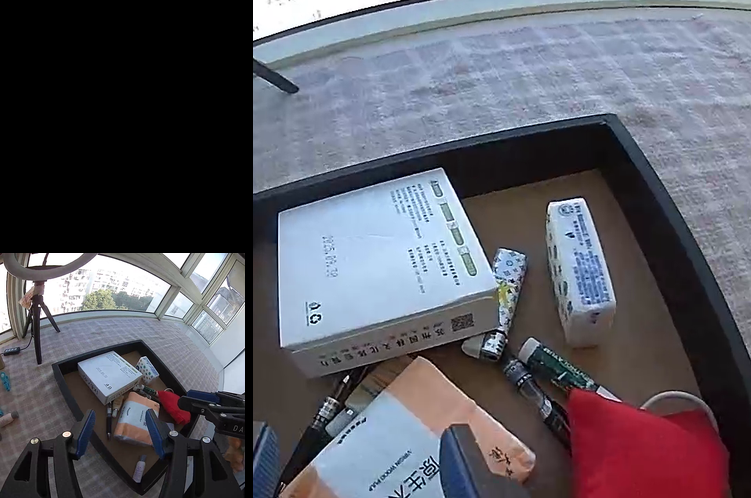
### What is the range offset of point [606, 259] behind the red pouch at [646, 470]?
roughly 12.2 cm

### distance from camera to point [492, 129]?
roughly 40.9 cm

### Relative to the camera, is point [436, 421] farther off than point [436, 250]? (yes/no)
no

### Depth estimate for the orange tissue pack at [401, 494], please.
roughly 19.9 cm

### For my depth test, please say which of point [370, 425] and point [716, 268] is the farther object.
point [716, 268]

### How long would a straight line from the orange tissue pack at [401, 494] to the red pouch at [646, 470] be?
roughly 12.0 cm

